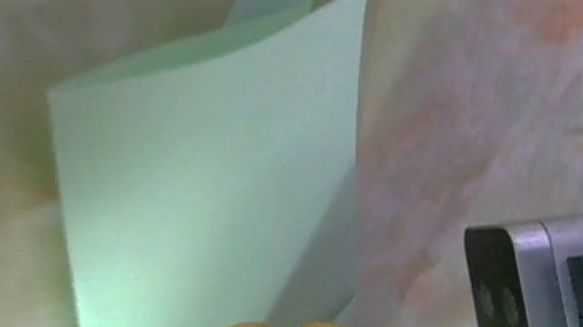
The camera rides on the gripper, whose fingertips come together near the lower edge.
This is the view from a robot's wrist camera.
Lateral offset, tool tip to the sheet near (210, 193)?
From here, 1.7 centimeters to the left.

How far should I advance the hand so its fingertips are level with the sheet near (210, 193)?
The sheet near (210, 193): 5.3 centimeters.

